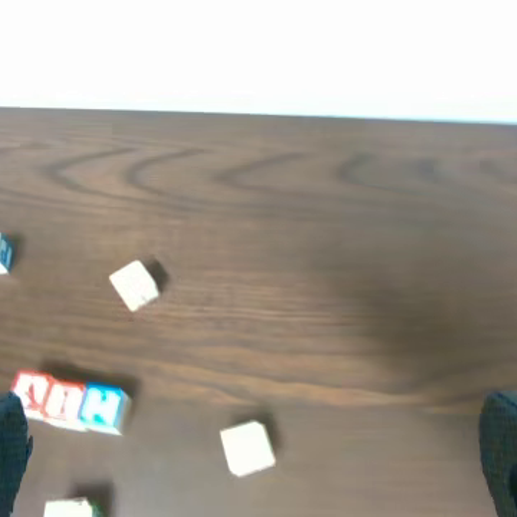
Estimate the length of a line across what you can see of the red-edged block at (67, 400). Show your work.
True size ≈ 3.4 cm
Edges: (63, 427), (70, 383)
Size in pixels = √((70 − 63)² + (427 − 383)²) = 45 px
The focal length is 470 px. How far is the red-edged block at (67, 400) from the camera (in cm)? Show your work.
Distance = focal length × true size ÷ size in pixels = 470 × 3.4 ÷ 45 = 35.5 cm
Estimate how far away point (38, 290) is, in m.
0.457
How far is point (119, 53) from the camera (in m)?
0.540
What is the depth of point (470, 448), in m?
0.382
